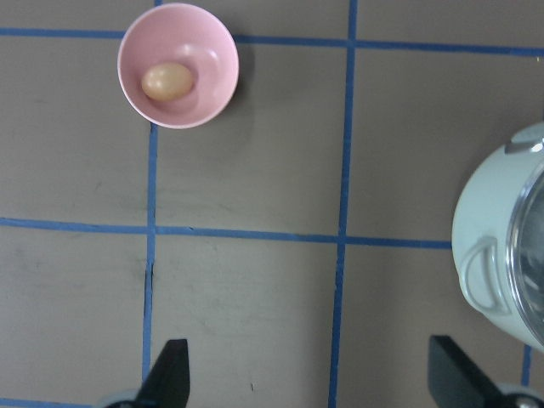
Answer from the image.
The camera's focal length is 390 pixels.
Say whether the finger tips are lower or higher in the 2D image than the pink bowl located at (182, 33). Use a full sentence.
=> The finger tips are lower in the 2D image.
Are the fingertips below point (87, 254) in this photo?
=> Yes.
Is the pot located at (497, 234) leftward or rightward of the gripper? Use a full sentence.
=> To line up with the pot, the gripper must shift right.
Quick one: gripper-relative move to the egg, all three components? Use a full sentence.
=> To land the fingertips on the egg, translate the gripper 138 mm to the left, 170 mm up and 319 mm forward.
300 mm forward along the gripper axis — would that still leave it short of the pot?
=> No.
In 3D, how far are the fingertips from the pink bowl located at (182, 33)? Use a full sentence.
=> The distance separating the pink bowl from the fingertips is 416 mm.
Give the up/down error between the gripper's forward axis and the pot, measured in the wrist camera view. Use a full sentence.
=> From the hand camera's perspective, the pot is offset from the gripper centerline by 9 mm up.
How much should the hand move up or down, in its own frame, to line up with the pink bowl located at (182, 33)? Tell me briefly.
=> Move the gripper 227 mm up.
